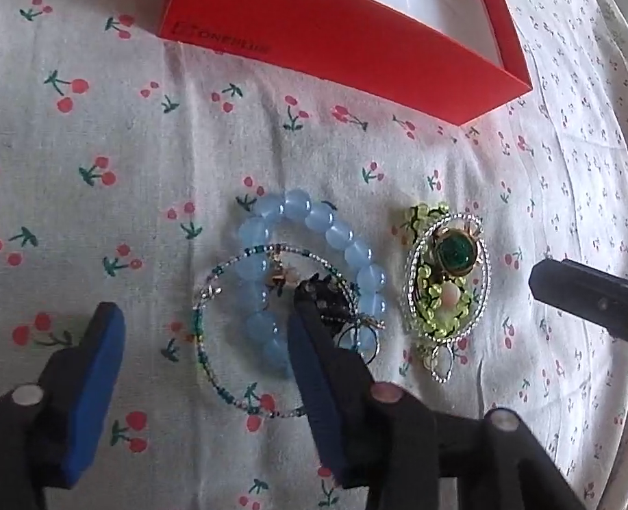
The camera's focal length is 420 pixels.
Is it the green stone at (450, 257) or the open red box at (358, 38) that's closer to the camera?
Answer: the open red box
How far does the spot at (116, 47) lie from the point of view of this shot?
Answer: 0.128m
What depth does the camera see the spot at (355, 130) at?
Answer: 0.179m
